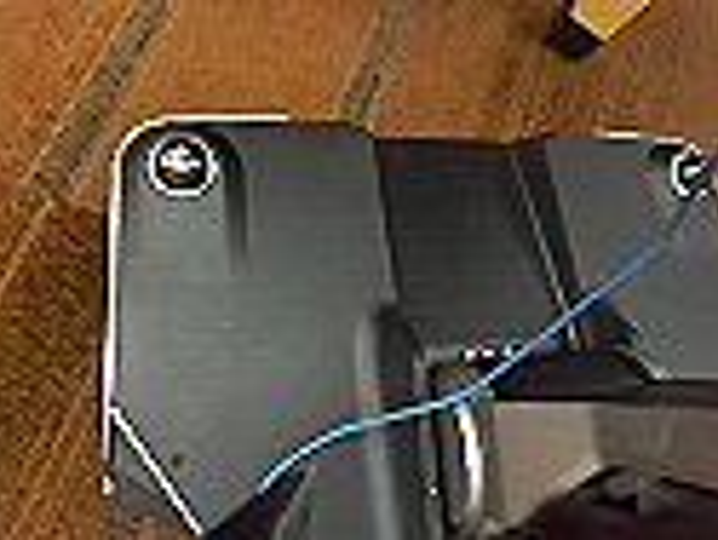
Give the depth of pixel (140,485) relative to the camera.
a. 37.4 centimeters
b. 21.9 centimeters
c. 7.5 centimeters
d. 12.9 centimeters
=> a.
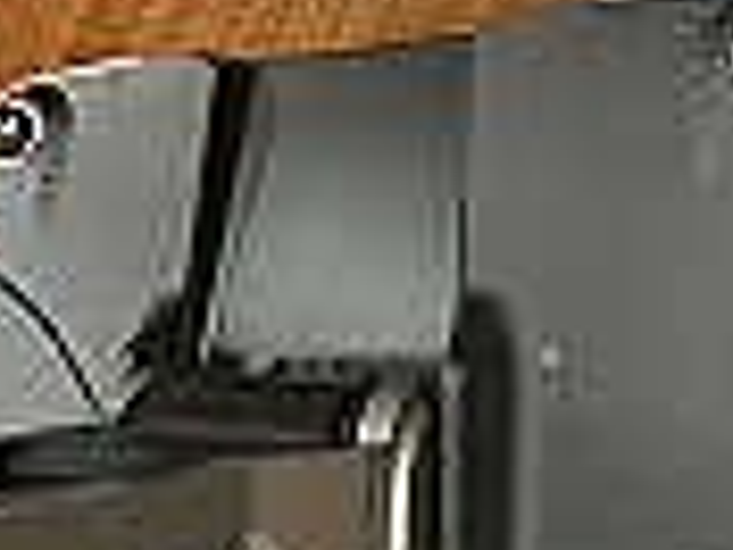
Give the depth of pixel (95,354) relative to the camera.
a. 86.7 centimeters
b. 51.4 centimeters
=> b.
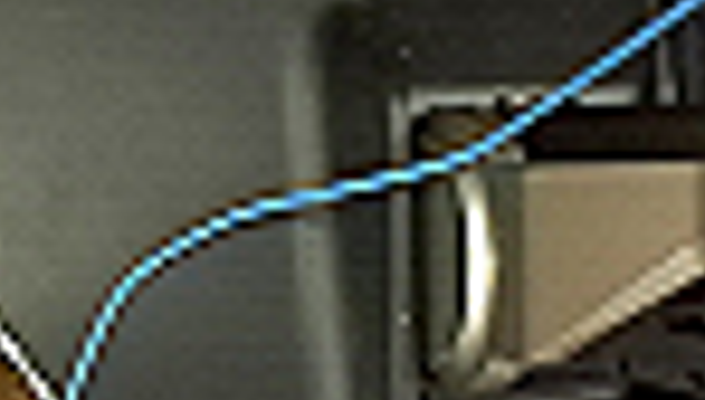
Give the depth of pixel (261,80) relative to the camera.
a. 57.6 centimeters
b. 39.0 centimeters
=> b.
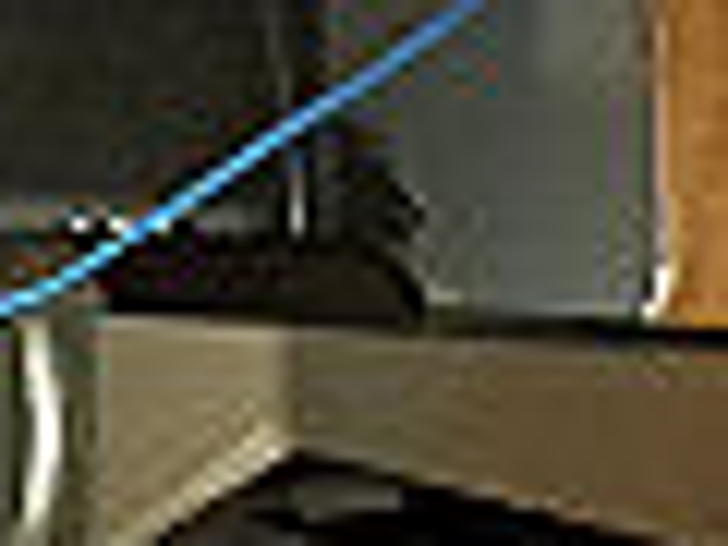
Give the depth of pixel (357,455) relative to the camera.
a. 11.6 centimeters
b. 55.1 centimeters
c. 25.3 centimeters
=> c.
